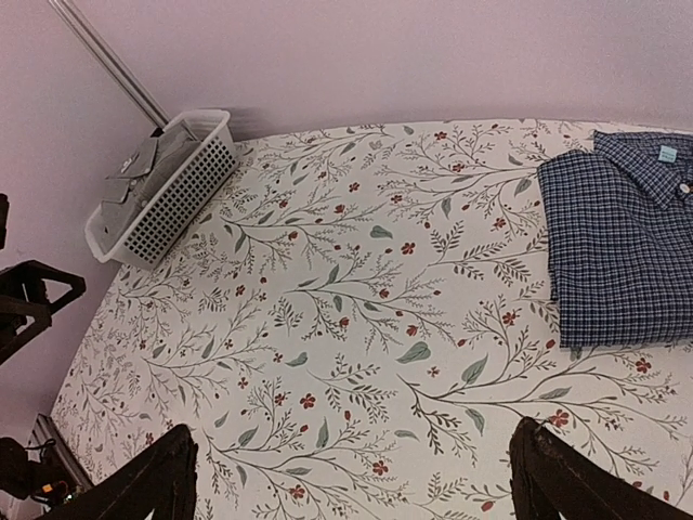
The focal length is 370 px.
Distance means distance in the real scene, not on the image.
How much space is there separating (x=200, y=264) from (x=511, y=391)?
48.2cm

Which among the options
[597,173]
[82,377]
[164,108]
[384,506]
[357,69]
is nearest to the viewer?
[384,506]

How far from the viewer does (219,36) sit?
0.527 metres

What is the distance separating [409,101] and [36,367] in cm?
88.9

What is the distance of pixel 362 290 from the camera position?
411mm

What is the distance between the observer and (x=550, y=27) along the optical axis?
33.8 centimetres

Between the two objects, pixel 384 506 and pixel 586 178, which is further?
pixel 586 178

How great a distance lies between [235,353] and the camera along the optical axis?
17.09 inches

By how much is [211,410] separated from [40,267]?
258 millimetres

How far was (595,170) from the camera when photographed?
31.0cm

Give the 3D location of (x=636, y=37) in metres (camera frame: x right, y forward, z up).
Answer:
(0.340, 0.289, 0.261)

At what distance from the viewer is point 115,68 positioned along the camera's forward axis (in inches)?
25.14

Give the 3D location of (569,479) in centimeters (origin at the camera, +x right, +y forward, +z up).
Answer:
(4.8, 6.1, -4.9)

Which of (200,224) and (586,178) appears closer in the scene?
(586,178)

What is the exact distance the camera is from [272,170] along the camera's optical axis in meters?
0.624

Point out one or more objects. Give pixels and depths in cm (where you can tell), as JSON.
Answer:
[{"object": "white basket", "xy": [179, 195], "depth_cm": 58.3}, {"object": "grey shirt", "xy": [146, 168]}, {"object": "table", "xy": [352, 477], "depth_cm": 29.9}]

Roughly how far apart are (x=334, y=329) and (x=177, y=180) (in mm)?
381

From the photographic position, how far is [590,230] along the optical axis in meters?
0.300
